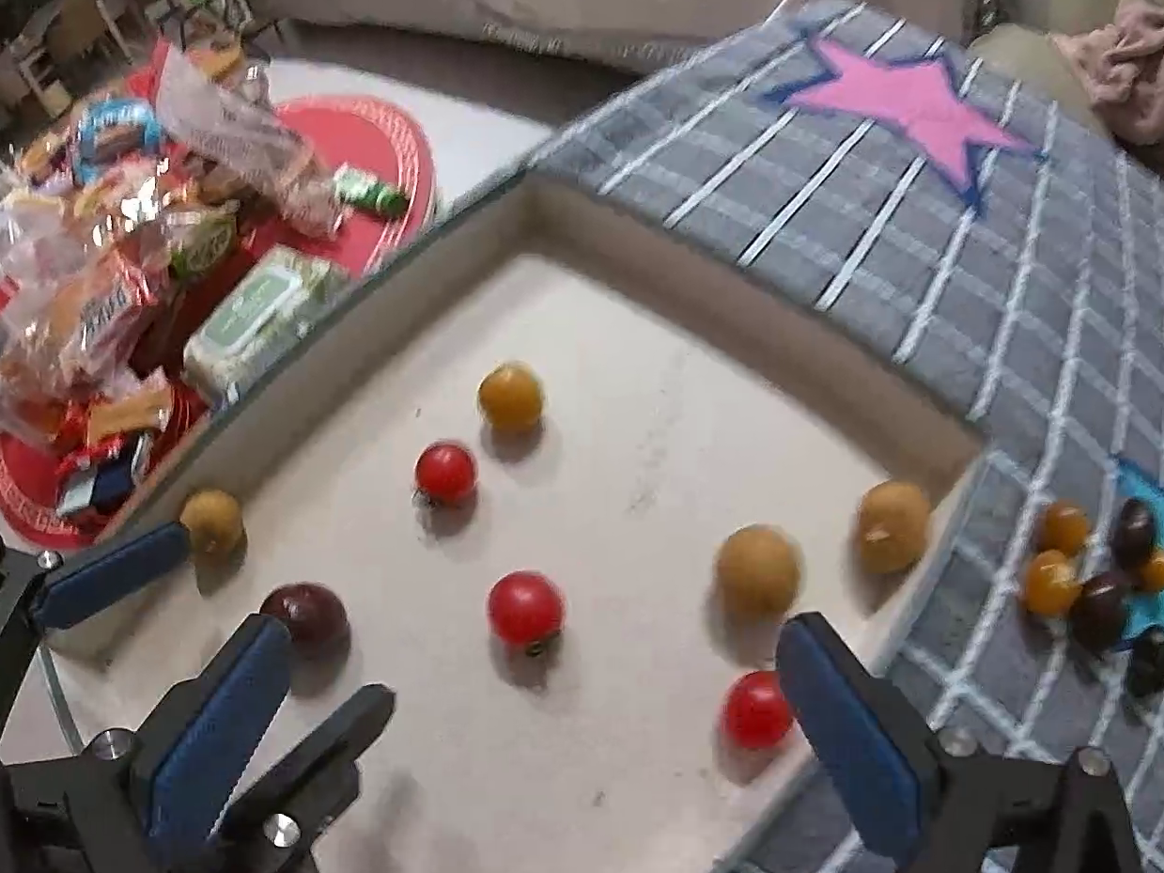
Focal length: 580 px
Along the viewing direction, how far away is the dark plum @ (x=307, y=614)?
The depth is 6 inches.
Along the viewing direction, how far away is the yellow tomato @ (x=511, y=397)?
The depth is 7 inches.
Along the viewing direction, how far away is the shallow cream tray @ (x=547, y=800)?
The depth is 6 inches.
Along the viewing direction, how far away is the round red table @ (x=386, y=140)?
The depth is 25 inches.
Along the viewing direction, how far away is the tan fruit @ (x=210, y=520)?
The depth is 7 inches.
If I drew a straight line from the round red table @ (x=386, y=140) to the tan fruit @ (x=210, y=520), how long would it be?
It's about 25 inches.
